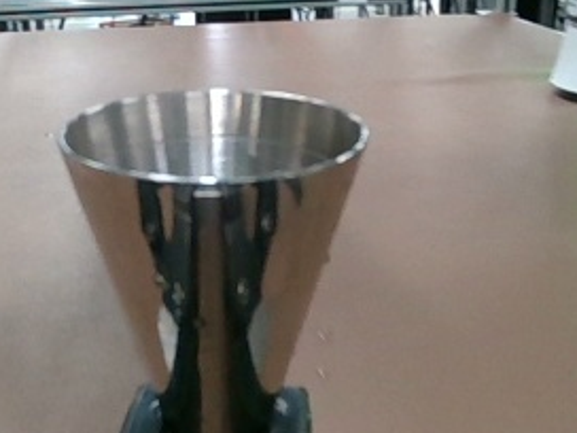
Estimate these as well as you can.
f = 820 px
> farther from camera: point (336,217) or point (230,1)?
From the camera's viewpoint, the farther of point (336,217) and point (230,1) is point (230,1).
> How far does point (302,85) lie from the point of view of this shot? Round it.
Point (302,85) is at a depth of 43 inches.
> Can you tell how far point (249,170) is from the camera? Round it.
In this image, the depth of point (249,170) is roughly 5 inches.
